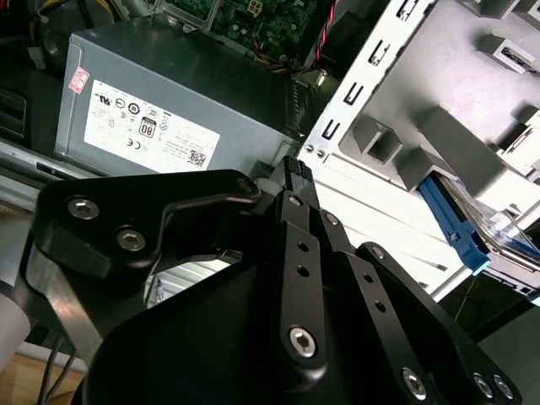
length estimate for the white printed sticker located at x=126, y=126 (centimetres)	7.7
